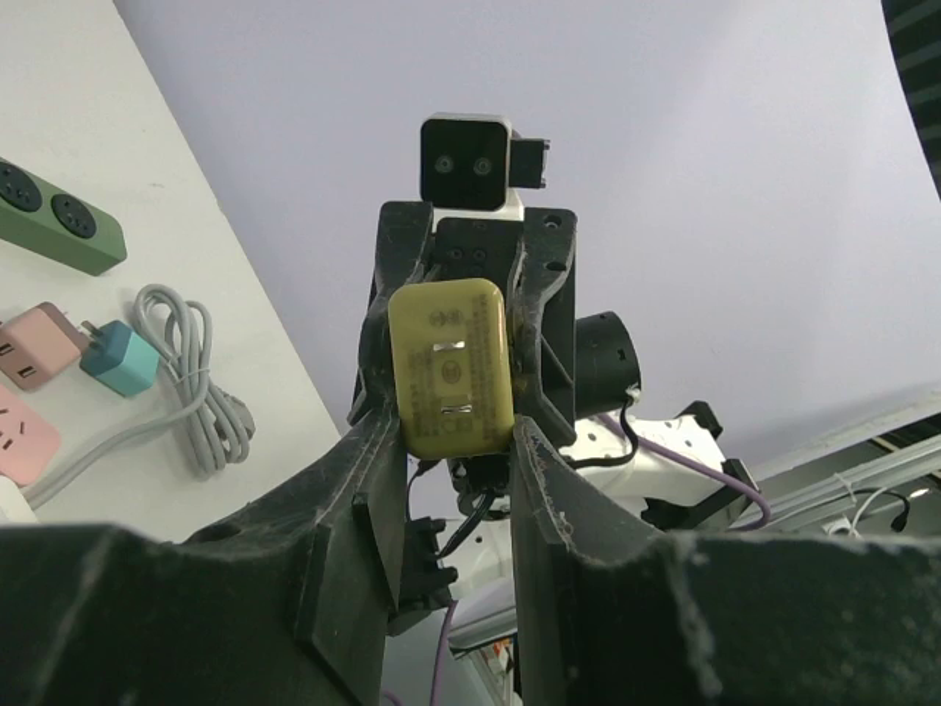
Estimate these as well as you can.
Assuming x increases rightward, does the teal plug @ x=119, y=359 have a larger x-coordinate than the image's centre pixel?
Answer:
no
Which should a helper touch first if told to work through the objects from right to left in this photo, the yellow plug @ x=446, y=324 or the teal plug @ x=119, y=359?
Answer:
the yellow plug
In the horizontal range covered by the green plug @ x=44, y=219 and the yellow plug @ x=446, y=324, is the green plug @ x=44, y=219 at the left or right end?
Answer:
left
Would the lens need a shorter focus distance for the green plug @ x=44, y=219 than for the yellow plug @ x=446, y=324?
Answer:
no
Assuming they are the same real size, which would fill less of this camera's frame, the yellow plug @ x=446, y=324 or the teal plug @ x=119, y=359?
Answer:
the teal plug
